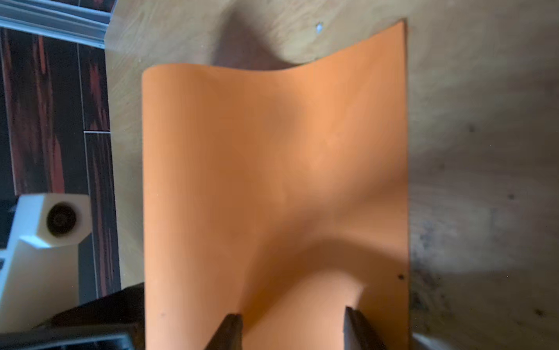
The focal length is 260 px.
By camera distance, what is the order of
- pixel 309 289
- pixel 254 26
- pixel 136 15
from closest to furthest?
pixel 309 289 < pixel 254 26 < pixel 136 15

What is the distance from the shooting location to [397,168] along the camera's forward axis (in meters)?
0.08

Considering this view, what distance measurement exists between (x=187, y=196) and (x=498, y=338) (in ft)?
0.34

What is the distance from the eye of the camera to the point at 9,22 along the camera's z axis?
1.657 feet

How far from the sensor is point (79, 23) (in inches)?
21.79

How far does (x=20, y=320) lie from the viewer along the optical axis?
0.15 meters

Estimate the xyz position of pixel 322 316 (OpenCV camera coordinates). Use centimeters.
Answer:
(1.7, 5.1, 10.1)

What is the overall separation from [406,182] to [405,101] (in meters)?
0.02

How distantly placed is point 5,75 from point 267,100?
67.1 centimetres

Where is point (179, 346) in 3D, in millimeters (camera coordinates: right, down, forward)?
(-38, 61, 100)

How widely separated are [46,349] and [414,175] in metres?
0.16

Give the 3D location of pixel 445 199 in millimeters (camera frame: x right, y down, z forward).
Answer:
(44, 6, 69)

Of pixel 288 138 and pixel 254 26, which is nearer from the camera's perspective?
pixel 288 138

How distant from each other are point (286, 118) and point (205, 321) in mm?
81

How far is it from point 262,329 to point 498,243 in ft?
0.28

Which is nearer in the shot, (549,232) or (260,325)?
(549,232)

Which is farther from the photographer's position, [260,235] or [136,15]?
[136,15]

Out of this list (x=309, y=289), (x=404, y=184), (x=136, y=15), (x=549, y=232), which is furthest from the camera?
(x=136, y=15)

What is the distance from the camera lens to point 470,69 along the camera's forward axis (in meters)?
0.06

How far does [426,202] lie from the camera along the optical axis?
0.238ft

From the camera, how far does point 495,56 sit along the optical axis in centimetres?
5.9

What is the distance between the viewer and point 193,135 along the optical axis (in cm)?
10.6

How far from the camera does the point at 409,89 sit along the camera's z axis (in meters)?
0.07
